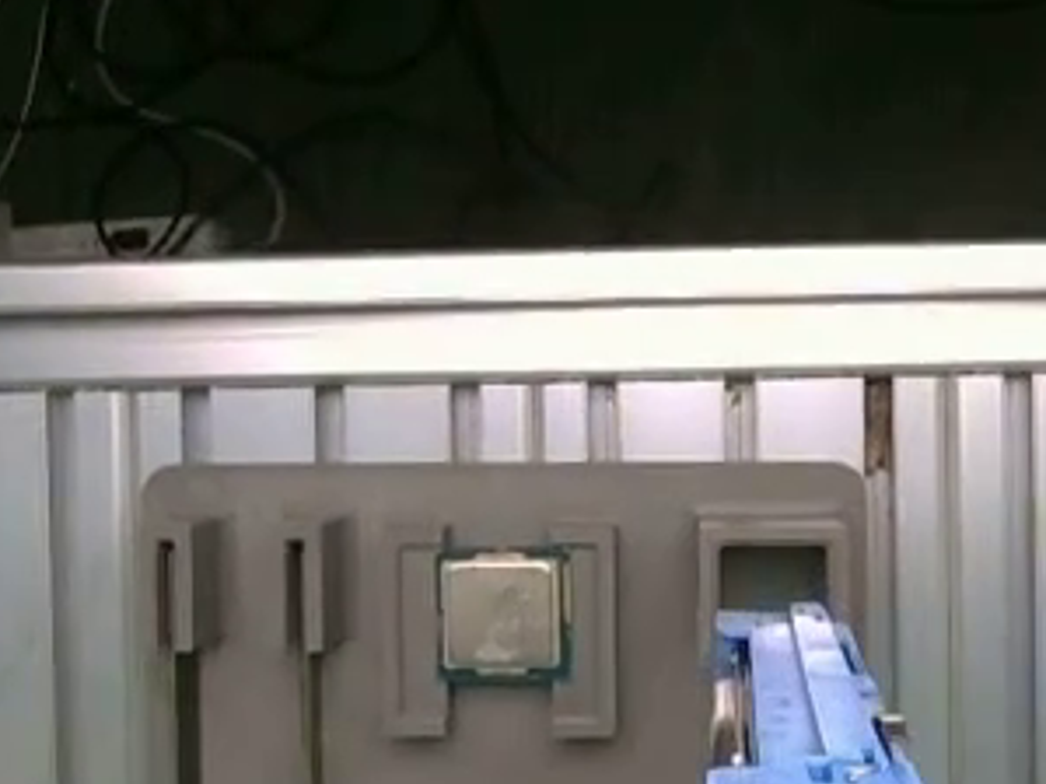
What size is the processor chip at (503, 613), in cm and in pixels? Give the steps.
Physical size ≈ 3.6 cm
Endpoints: (503, 551), (503, 680)
Size in pixels = 680 − 551 = 129 px
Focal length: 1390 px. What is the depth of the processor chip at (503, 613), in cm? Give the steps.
Depth = focal length × physical size ÷ size in pixels = 1390 × 3.6 ÷ 129 = 38.8 cm
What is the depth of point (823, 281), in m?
0.398
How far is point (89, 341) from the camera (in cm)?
40.3
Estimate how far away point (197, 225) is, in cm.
122.8
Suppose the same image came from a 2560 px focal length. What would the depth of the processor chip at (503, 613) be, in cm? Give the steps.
Depth = focal length × physical size ÷ size in pixels = 2560 × 3.6 ÷ 129 = 71.4 cm
